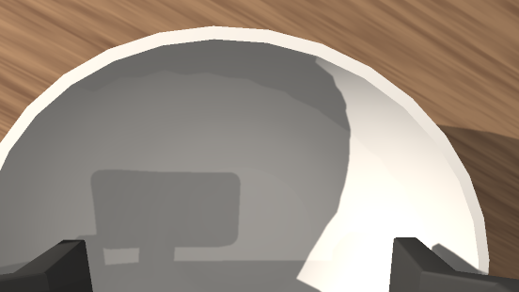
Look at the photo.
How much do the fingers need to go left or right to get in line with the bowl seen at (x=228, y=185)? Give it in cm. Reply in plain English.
That's 0.7cm to the left.
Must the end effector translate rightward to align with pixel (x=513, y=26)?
yes
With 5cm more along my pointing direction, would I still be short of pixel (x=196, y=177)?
no
